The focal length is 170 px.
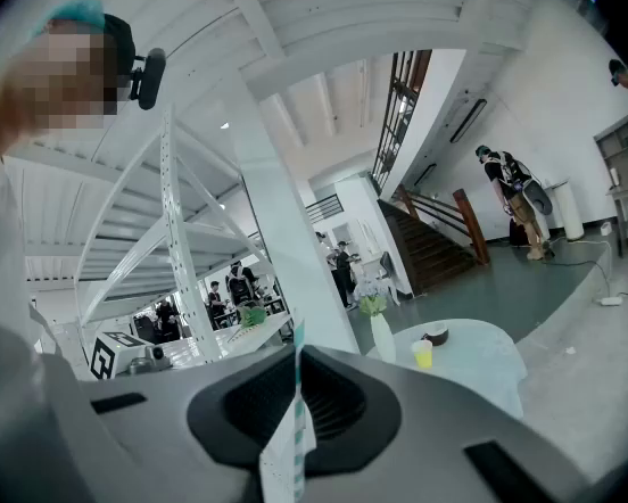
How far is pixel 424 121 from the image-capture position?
7.103 ft

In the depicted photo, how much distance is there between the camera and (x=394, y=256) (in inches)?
98.50

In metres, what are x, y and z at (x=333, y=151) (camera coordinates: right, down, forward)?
(0.739, -3.502, 5.630)

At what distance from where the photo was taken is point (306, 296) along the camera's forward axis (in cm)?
72.2

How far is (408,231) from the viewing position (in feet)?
11.88

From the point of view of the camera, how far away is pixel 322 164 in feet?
18.78

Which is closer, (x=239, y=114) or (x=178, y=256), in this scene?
(x=178, y=256)

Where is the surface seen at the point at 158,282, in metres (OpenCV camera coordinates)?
(-0.953, 0.186, 0.812)

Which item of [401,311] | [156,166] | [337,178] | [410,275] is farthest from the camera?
[337,178]

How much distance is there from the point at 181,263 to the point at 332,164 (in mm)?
6285

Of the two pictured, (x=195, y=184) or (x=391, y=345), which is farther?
(x=391, y=345)

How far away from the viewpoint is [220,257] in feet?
2.96

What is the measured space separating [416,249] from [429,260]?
346 mm

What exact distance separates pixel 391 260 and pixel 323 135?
5.24 meters

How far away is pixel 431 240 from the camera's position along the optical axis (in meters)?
3.15

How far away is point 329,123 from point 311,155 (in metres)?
1.26

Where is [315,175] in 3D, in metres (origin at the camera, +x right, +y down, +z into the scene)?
(0.087, -2.700, 5.894)

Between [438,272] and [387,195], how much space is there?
10.983 feet

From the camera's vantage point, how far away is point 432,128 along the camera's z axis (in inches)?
84.14

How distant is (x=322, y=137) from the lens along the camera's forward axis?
220.85 inches

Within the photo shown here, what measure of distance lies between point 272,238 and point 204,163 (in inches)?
20.79

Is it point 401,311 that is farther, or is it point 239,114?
point 401,311

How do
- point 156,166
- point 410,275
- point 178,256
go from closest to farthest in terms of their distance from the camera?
point 178,256 < point 156,166 < point 410,275
